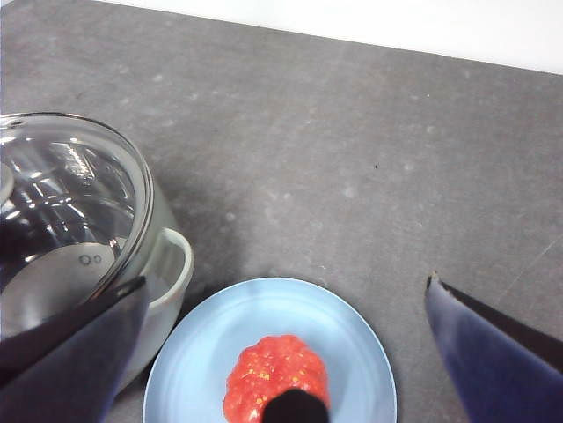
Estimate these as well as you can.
gripper translation to the blue plate at (x=196, y=360) = left 8.1 centimetres, down 17.9 centimetres, forward 16.5 centimetres
the lid at (x=76, y=207) distance from fingertips = 34.2 centimetres
